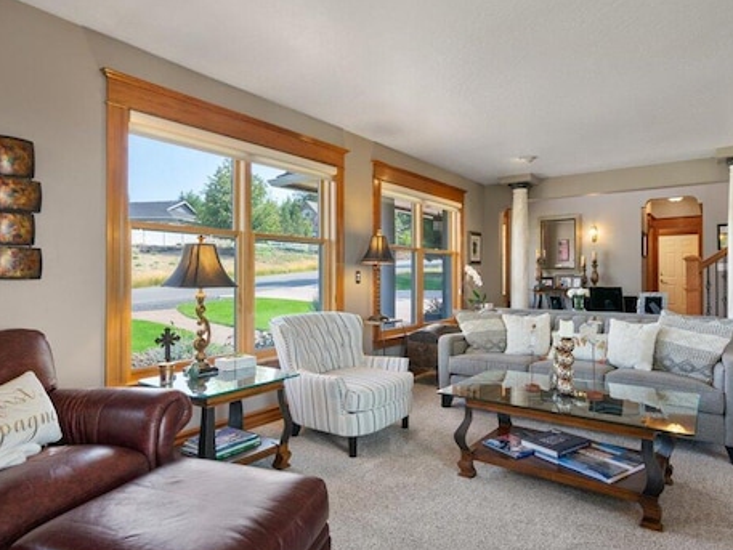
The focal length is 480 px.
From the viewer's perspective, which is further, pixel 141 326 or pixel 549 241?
pixel 549 241

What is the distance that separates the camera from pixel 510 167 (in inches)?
246

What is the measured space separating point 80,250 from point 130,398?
121 cm

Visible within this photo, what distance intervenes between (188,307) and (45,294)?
0.98 metres

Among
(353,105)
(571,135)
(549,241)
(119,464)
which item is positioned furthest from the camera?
(549,241)

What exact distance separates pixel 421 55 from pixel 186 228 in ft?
6.63

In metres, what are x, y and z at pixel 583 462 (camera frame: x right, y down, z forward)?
(1.16, 1.00, 2.52)

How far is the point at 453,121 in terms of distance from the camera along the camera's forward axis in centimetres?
441

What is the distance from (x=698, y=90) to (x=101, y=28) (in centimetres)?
418

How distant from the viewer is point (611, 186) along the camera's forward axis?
628 cm

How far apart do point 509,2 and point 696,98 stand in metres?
2.30

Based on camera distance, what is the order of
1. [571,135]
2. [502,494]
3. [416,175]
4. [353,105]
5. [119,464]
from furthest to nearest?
[416,175], [571,135], [353,105], [502,494], [119,464]

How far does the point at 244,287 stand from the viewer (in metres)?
3.87

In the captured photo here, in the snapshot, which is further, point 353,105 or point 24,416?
point 353,105

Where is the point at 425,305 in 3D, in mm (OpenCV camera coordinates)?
(808, 407, 6382)

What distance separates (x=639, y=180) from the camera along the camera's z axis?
238 inches

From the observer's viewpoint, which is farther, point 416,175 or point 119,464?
point 416,175

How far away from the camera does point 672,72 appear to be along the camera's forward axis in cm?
327

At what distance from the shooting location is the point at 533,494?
255 cm

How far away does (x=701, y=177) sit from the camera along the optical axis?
5.58 metres

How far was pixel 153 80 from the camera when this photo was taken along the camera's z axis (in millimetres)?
3166

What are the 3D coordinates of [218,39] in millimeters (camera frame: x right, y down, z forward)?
(-894, -1437, 2918)

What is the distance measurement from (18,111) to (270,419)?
2671 mm
